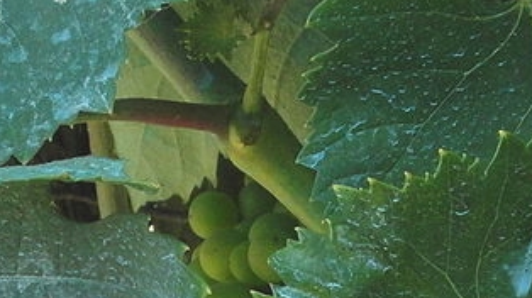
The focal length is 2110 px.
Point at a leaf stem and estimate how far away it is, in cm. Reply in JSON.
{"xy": [166, 114], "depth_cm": 48.6}
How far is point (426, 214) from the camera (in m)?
0.434
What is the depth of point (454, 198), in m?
0.433
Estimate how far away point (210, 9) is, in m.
0.481
